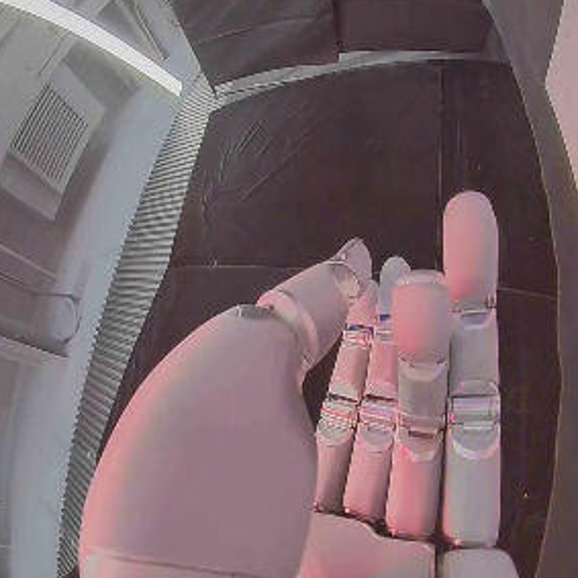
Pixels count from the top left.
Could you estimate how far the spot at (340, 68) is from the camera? Estimated at 1.138 m.
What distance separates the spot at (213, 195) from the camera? Approximately 1.164 m.
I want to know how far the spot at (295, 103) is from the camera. It's 1.155 m away.
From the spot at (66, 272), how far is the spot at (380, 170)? I get 1.848 m.
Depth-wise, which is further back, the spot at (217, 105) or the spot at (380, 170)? The spot at (217, 105) is further.
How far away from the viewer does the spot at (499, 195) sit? Around 0.688 m.
